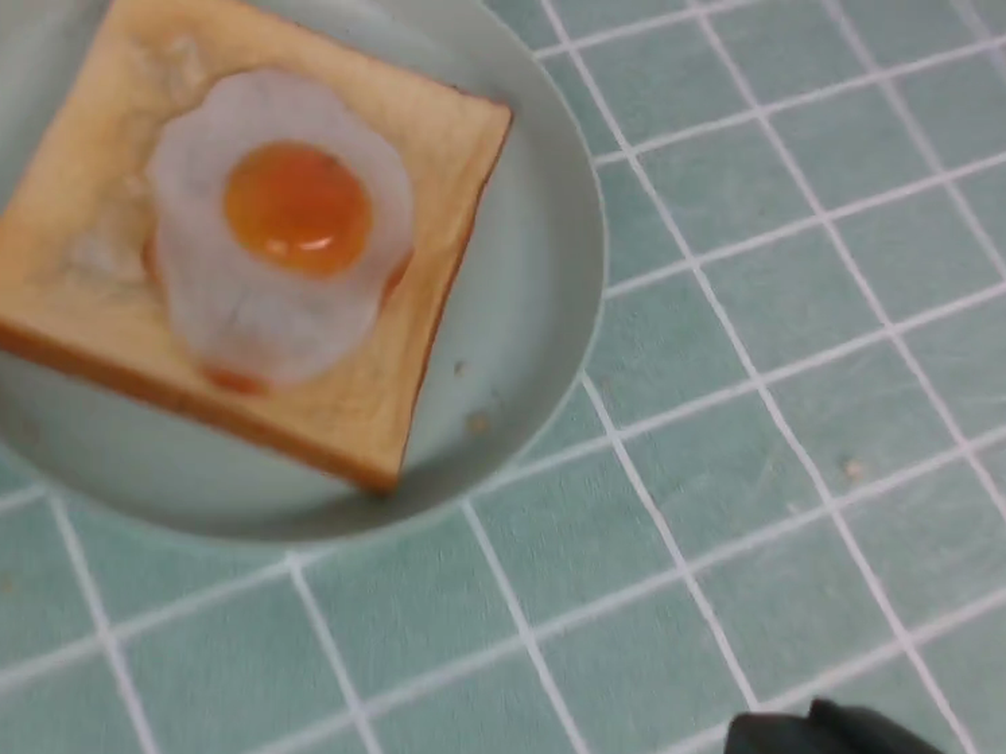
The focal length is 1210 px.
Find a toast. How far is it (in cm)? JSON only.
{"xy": [82, 325], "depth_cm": 29.5}
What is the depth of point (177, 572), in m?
0.297
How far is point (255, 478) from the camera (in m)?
0.306
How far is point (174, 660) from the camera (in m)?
0.290
